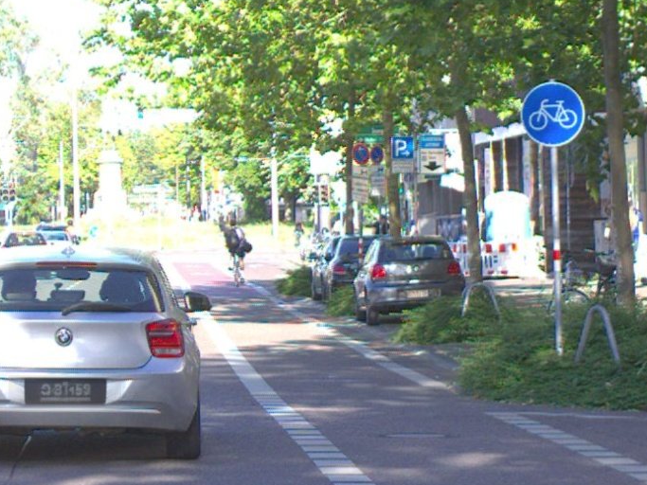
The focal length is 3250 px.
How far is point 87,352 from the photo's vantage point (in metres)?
20.2

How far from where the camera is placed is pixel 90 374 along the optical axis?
66.0 ft

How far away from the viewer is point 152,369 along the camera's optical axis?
66.4 feet

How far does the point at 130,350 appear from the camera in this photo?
66.3 ft

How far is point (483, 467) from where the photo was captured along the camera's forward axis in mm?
21562

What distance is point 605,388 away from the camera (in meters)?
29.9

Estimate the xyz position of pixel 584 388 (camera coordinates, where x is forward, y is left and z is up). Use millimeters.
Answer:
(30193, -2407, -1350)

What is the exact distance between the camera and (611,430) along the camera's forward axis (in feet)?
85.6

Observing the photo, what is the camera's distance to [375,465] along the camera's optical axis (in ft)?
71.3

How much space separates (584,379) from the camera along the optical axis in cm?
3041
